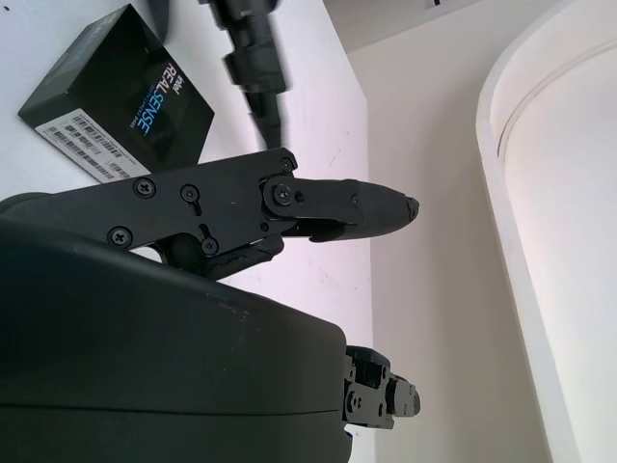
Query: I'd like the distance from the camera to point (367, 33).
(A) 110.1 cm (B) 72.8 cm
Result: A
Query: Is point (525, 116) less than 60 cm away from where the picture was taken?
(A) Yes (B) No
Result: B
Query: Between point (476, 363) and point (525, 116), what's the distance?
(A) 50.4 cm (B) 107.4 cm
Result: A
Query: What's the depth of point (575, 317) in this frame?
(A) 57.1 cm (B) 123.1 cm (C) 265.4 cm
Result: A
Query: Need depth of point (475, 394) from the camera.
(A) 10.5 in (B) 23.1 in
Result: B
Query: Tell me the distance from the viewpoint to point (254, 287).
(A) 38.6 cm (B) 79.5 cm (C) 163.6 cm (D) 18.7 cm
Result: A
